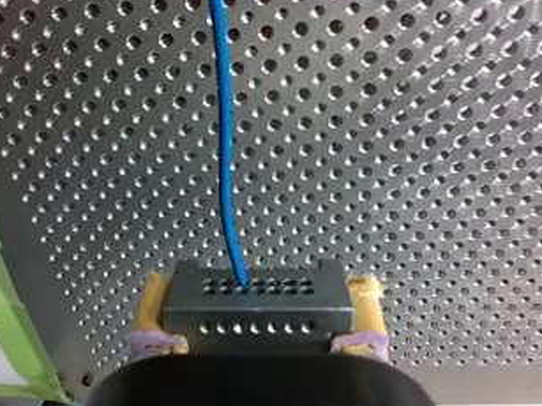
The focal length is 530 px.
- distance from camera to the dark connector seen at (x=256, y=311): 10.9 cm.
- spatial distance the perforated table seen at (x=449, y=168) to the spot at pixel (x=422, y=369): 22.2 cm.
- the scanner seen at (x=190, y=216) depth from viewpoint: No scanner visible.
